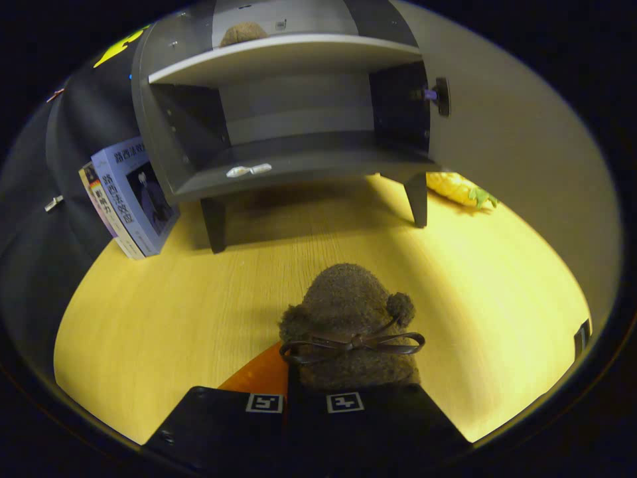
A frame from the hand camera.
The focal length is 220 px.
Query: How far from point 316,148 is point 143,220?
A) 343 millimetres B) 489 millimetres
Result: A) 343 millimetres
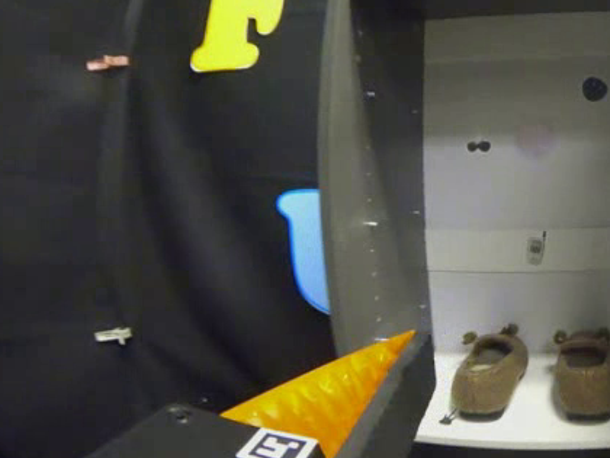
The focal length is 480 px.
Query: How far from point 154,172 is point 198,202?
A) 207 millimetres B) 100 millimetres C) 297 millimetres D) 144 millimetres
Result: D) 144 millimetres
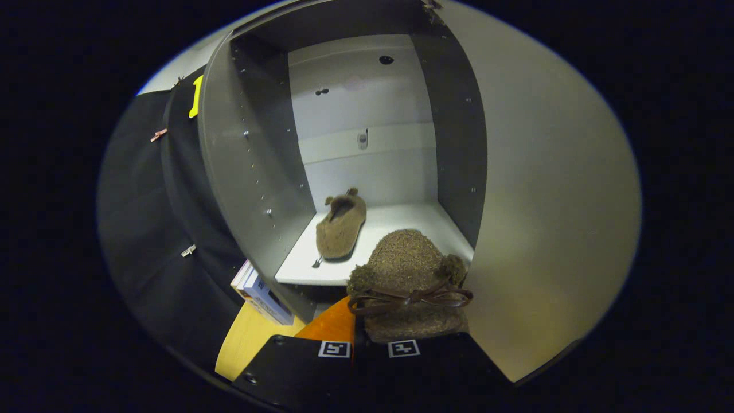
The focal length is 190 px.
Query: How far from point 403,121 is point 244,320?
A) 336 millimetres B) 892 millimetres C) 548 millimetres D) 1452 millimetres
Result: B) 892 millimetres
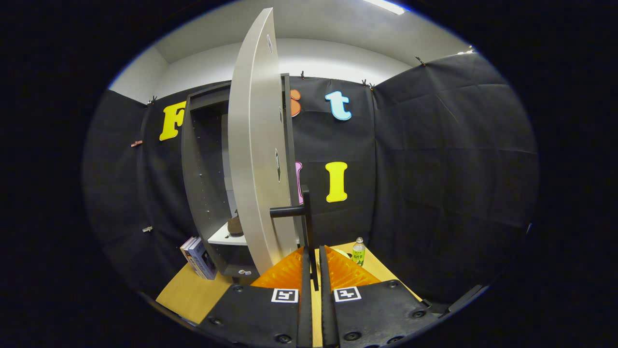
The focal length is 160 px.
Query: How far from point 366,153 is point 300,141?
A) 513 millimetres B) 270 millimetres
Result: A) 513 millimetres
